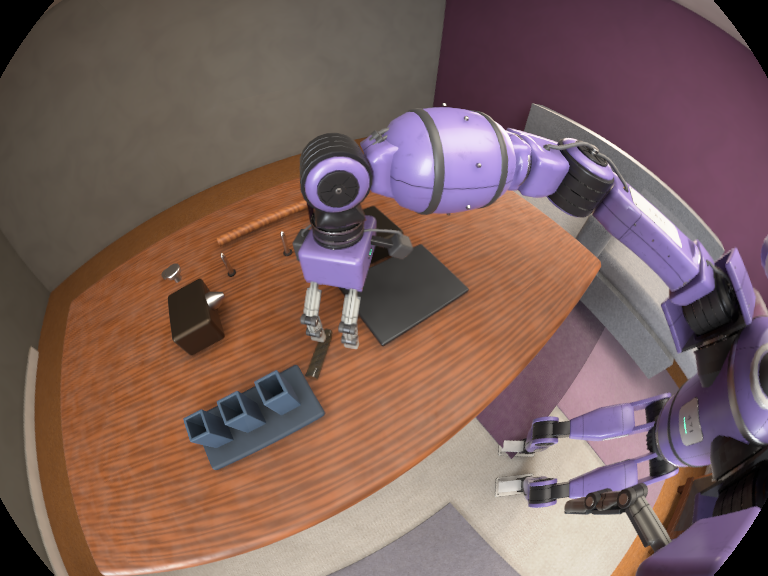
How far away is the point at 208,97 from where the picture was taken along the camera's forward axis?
5.302 ft

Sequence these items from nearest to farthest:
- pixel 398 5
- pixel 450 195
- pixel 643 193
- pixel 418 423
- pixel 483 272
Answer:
1. pixel 450 195
2. pixel 418 423
3. pixel 483 272
4. pixel 643 193
5. pixel 398 5

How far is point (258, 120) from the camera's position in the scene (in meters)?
2.12

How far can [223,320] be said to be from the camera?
46.1 centimetres

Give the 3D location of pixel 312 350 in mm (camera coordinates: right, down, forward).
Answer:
(-125, 109, 440)

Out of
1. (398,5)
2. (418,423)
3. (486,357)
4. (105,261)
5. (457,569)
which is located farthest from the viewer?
(398,5)

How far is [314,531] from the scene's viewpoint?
0.74 metres

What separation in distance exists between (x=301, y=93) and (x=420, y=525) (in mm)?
3497

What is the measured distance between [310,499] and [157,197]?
10.006ft

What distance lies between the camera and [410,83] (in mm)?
2735

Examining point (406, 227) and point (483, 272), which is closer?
point (483, 272)

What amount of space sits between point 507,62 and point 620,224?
3.14m

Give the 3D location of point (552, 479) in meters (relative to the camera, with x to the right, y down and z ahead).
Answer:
(0.513, 0.583, 0.535)

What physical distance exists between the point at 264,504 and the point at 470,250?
0.66 metres

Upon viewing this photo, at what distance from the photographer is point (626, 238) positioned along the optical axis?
26.5cm

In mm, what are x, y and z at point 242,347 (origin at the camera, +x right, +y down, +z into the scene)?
(-261, 110, 431)

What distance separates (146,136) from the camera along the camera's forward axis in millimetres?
1443

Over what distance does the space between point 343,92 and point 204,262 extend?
2.85 meters

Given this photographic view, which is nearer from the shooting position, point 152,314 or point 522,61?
point 152,314

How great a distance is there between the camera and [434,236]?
634mm

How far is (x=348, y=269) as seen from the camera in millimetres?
299

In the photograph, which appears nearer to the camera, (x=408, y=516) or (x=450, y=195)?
(x=450, y=195)

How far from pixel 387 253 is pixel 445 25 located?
3799mm
